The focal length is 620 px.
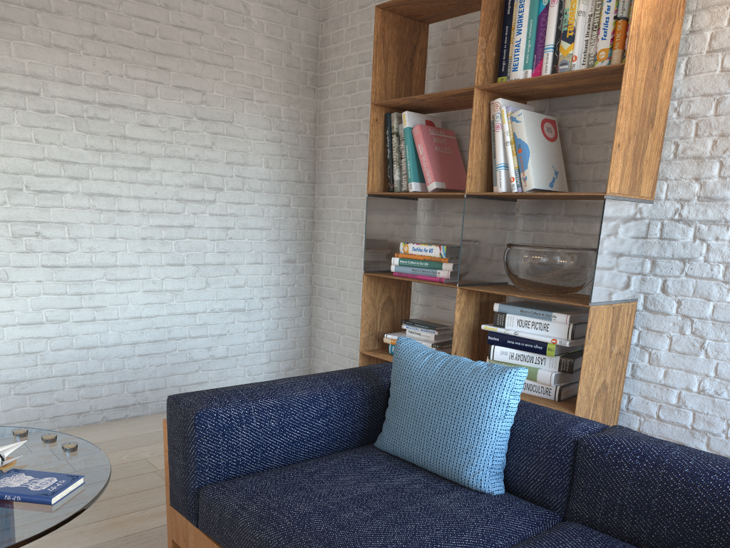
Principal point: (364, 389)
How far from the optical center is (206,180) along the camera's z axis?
365cm

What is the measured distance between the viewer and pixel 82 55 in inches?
122

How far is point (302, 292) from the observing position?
4.28m

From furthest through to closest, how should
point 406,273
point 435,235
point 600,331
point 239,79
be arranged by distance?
point 239,79 > point 435,235 > point 406,273 > point 600,331

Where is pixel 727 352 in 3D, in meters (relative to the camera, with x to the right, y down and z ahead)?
(1.38, -0.14, 2.37)

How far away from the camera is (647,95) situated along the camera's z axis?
2246 millimetres

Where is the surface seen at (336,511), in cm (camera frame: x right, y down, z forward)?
(-8, 34, 172)

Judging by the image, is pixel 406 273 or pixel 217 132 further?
pixel 217 132

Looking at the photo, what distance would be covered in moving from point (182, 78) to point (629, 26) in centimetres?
234

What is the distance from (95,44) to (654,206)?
9.09 ft

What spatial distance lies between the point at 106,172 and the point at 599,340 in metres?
2.62

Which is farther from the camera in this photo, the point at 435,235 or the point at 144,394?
the point at 144,394

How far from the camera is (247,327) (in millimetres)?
4056

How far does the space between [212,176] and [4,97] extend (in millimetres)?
1098

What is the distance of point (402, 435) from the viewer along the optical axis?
2.07 m

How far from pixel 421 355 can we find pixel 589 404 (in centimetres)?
84

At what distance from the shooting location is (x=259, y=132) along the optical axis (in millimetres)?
3793

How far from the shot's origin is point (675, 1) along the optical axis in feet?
7.29

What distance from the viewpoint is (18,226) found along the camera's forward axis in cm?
308

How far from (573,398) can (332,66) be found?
103 inches

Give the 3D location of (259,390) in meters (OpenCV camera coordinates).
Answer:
(-0.35, 0.00, 2.06)

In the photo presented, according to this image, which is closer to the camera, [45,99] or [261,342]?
[45,99]

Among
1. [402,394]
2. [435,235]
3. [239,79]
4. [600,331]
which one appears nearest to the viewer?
[402,394]
